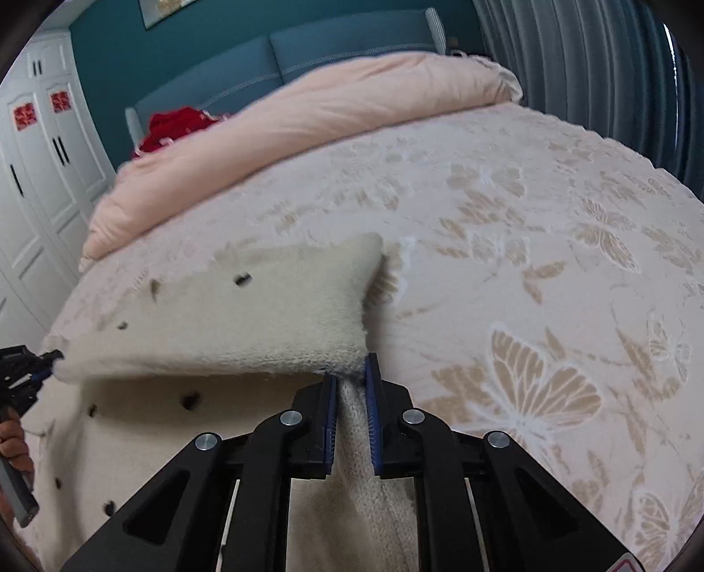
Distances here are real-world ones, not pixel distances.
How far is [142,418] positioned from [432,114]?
1020 millimetres

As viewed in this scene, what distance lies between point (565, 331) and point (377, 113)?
30.98 inches

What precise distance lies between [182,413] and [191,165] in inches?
26.76

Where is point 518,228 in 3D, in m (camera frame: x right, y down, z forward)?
(0.183, -0.065, 0.262)

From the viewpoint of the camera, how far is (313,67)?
1.14m

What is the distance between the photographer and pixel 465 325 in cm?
19.4

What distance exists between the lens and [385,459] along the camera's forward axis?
6.2 centimetres

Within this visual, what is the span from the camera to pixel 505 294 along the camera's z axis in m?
0.20

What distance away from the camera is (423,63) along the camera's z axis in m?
0.83

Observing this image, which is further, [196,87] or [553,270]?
[196,87]

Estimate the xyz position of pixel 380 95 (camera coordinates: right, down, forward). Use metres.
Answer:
(0.087, -0.599, 0.717)

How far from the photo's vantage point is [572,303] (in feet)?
0.58

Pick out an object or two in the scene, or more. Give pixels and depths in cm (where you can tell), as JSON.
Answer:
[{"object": "pink bedspread", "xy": [551, 245], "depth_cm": 23.2}, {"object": "folded sleeve", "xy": [260, 308]}]

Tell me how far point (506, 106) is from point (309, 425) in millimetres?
1178

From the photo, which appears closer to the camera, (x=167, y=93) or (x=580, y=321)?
(x=580, y=321)

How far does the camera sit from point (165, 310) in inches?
11.42

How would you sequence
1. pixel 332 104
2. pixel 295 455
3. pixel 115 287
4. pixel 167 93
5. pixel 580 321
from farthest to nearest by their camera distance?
1. pixel 167 93
2. pixel 332 104
3. pixel 115 287
4. pixel 580 321
5. pixel 295 455

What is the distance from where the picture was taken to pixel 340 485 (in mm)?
122
